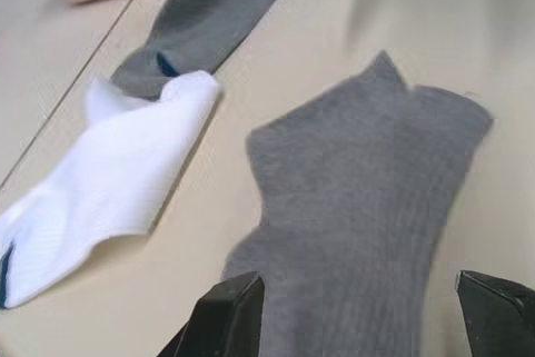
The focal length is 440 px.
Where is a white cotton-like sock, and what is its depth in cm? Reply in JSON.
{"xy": [108, 187], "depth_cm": 21.0}
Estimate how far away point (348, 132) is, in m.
0.185
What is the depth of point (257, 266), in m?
0.137
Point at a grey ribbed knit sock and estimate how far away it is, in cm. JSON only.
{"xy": [360, 170], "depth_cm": 15.5}
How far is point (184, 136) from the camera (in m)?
0.220
